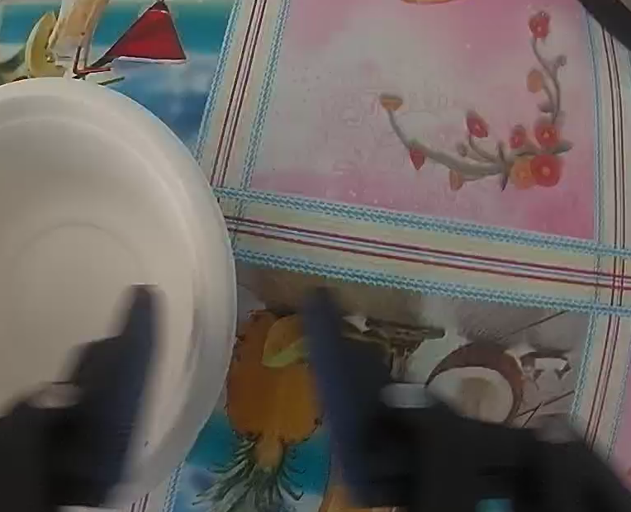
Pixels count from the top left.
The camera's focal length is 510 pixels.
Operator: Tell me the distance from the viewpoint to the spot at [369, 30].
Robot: 0.173 meters
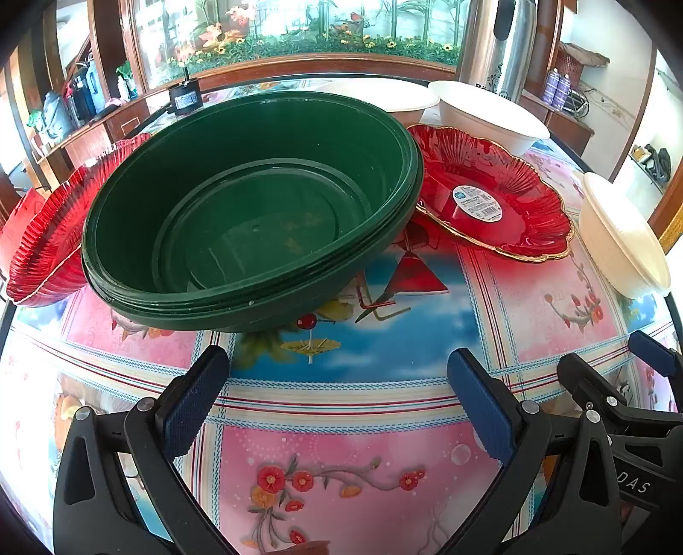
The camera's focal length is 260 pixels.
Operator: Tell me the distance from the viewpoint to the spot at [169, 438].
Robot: 0.053 meters
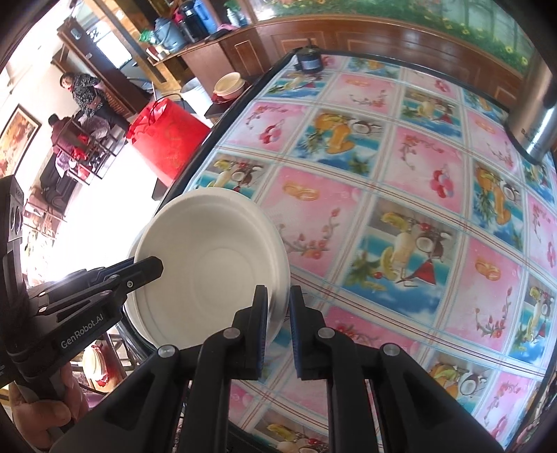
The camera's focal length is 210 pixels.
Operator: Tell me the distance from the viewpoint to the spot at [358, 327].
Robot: 0.210 meters
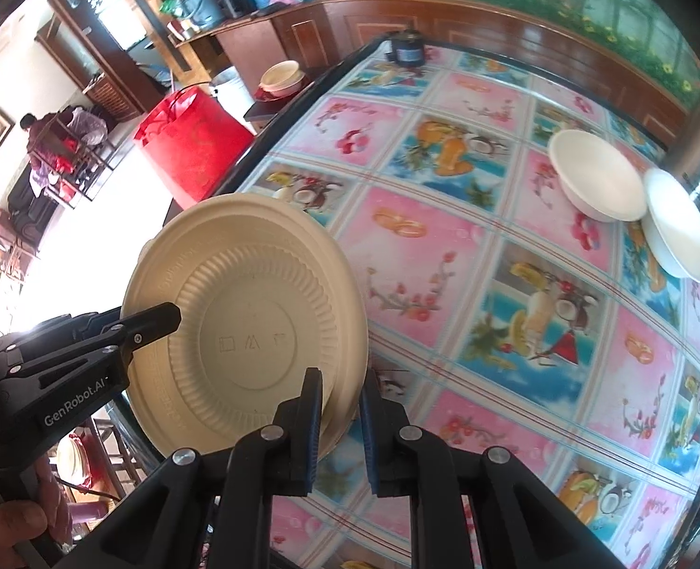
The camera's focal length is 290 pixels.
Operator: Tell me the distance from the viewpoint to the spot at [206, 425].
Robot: 0.144 meters
